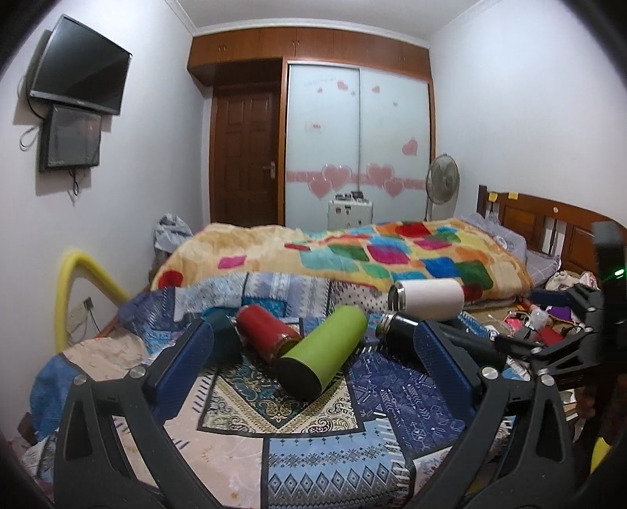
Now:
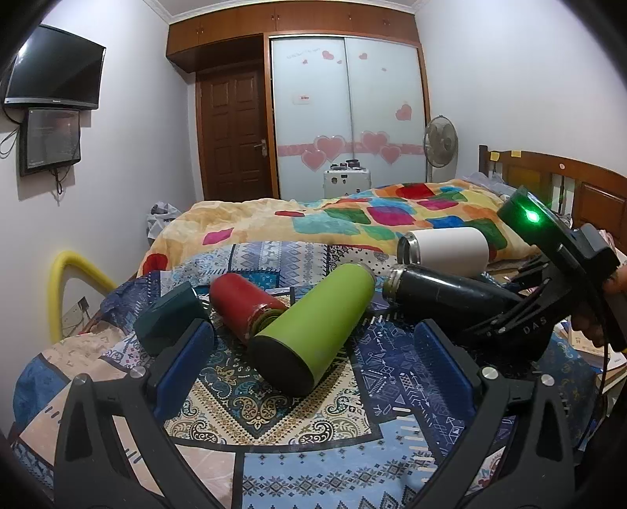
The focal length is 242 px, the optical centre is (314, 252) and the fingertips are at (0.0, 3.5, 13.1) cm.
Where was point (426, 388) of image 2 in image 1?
[398, 401]
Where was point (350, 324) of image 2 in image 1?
[347, 353]
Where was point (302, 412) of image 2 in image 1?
[310, 411]
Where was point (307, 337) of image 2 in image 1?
[318, 361]
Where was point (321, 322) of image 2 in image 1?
[328, 350]
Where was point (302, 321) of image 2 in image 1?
[315, 349]
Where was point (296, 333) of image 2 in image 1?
[311, 357]
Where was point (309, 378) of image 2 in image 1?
[319, 388]
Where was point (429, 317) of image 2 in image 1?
[407, 352]
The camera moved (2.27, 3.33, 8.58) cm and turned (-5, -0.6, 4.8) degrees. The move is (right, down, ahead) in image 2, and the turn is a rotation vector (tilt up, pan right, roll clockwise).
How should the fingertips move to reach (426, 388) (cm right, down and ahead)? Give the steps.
Same point in image 1: (398, 401)
Lens distortion: too large to triangulate
Depth by eye ~ 17.0 cm
Right of the camera ~ 9.8 cm
Down from the camera ~ 12.0 cm
From the fingertips = (right, down, depth) - fingertips = (9.8, 12.0, 17.0) - (0.0, 3.5, 13.1) = (9.8, 8.5, 3.9) cm
If I closed now, would that point be between the fingertips? no
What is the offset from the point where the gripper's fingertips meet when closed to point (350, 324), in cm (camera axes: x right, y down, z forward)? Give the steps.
Same point in image 1: (347, 353)
Lens distortion: small
With the camera's turn undone = (347, 353) rotated by (5, 0.6, -4.8) degrees = (356, 326)
Disparity in x = 356 - 350 = 6 px, too small to triangulate
Depth by eye ~ 22.7 cm
Right of the camera ~ 3.6 cm
Down from the camera ~ 7.1 cm
From the fingertips = (right, down, depth) - fingertips = (3.6, 7.1, 22.7) - (0.0, 3.5, 13.1) = (3.6, 3.6, 9.6) cm
If I closed now, would that point be between the fingertips? no
